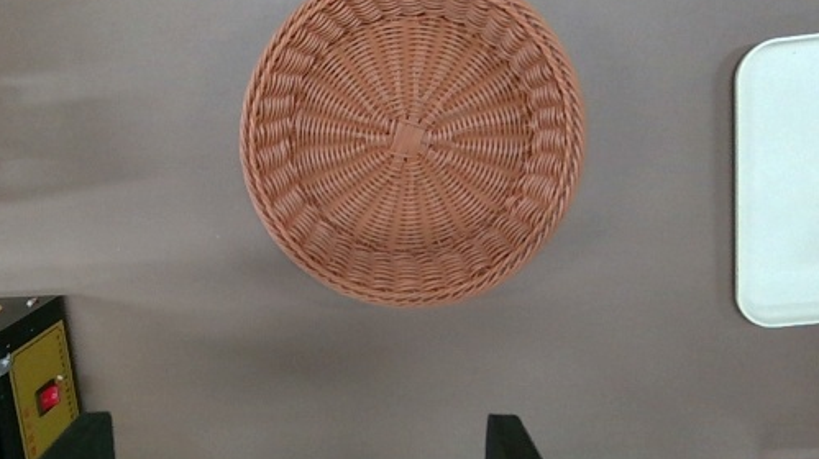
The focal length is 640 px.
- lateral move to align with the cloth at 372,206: Not visible
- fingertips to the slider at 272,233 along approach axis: Slider not visible
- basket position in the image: 412,131
